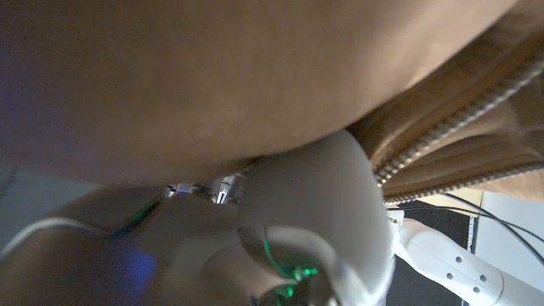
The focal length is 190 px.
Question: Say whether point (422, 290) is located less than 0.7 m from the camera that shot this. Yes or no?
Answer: No.

